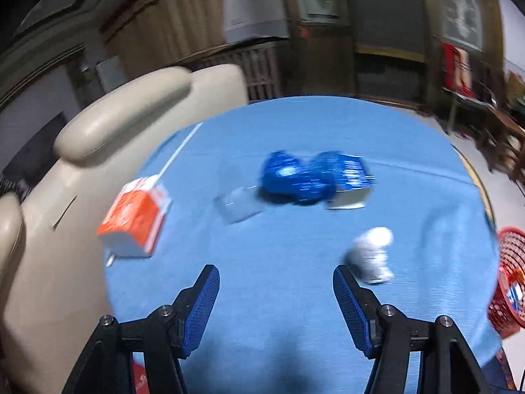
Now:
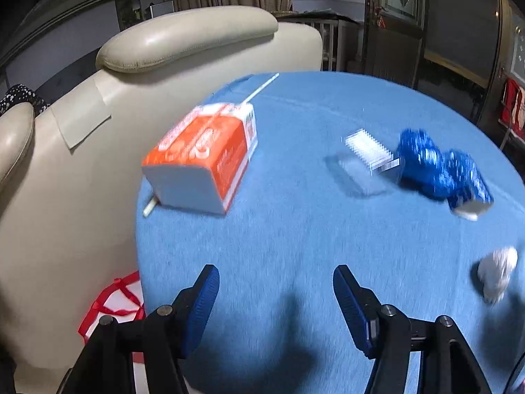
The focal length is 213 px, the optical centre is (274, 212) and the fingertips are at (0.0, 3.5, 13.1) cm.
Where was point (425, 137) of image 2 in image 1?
[280, 156]
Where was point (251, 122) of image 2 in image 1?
[157, 188]
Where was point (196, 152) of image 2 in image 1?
[121, 221]
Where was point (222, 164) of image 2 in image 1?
[137, 225]
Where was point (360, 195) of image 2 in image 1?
[237, 220]
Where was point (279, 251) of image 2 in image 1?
[180, 272]
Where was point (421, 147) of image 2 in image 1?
[276, 167]
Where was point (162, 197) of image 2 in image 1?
[116, 251]
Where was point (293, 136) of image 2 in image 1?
[196, 185]
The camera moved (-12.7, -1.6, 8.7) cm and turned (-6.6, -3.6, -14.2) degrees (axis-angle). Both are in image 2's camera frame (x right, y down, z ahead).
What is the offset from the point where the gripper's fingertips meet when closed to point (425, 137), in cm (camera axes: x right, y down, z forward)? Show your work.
Match in image 1: (280, 156)
Lens distortion: too large to triangulate
Depth ≈ 20.4 cm
Right of the camera ≈ 18.9 cm
Down from the camera ≈ -9.5 cm
From the fingertips = (right, down, depth) - fingertips = (18.9, -9.5, 20.4) - (0.0, 3.5, 13.1) = (18.9, -13.0, 7.3) cm
Would the fingertips close on that exact spot? no
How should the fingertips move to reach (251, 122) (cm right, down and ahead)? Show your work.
Match in image 1: (157, 188)
Lens distortion: too large to triangulate
Depth ≈ 22.5 cm
Right of the camera ≈ -2.6 cm
Down from the camera ≈ -10.3 cm
From the fingertips = (right, down, depth) - fingertips = (-2.6, -10.3, 22.5) - (0.0, 3.5, 13.1) = (-2.6, -13.8, 9.4) cm
Would the fingertips close on that exact spot? no
